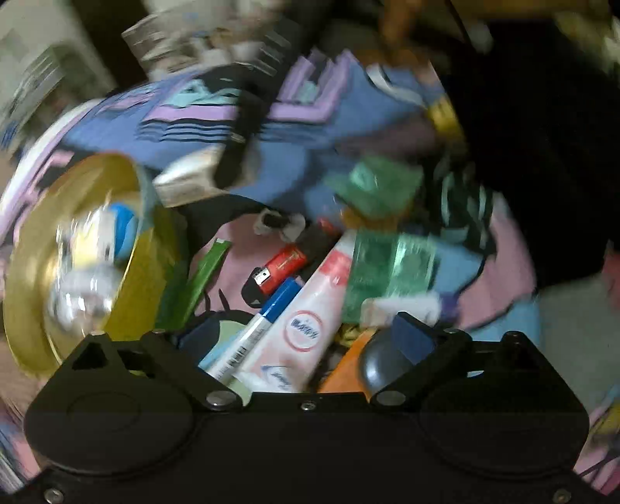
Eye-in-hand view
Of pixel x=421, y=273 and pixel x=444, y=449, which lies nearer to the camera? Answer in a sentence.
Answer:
It looks like pixel x=444, y=449 is nearer.
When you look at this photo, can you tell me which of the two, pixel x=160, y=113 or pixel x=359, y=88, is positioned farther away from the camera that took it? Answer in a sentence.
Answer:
I'd go with pixel x=160, y=113.
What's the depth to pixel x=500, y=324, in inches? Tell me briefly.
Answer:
6.8 inches from the camera.
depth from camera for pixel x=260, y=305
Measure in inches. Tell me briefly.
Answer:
Roughly 8.7 inches from the viewpoint.
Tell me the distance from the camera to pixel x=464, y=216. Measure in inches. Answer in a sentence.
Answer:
I'd estimate 8.6 inches.
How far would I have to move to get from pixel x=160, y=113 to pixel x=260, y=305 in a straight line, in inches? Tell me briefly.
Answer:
15.3 inches
